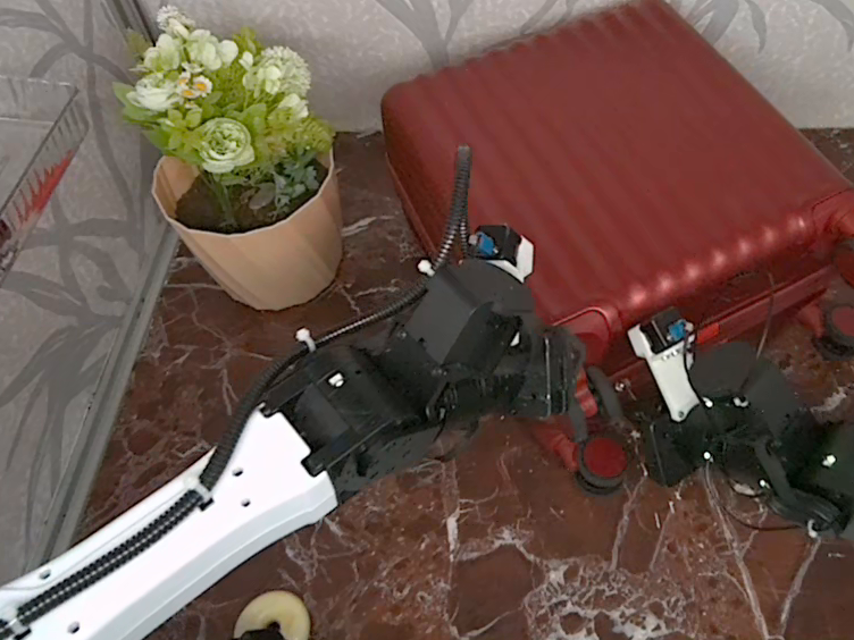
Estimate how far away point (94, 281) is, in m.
1.039
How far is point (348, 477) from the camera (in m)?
0.487
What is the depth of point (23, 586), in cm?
42.2
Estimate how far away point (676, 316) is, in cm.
74.1
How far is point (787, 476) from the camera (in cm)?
62.9
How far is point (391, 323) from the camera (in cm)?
54.9
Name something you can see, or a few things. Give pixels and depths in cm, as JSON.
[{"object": "green white artificial flowers", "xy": [258, 146], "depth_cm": 86.2}]
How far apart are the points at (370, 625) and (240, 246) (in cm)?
41.1
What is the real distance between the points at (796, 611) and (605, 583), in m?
0.188
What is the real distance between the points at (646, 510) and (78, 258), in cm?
72.8
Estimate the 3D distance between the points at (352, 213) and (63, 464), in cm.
44.8
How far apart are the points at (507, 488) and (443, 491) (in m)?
0.068
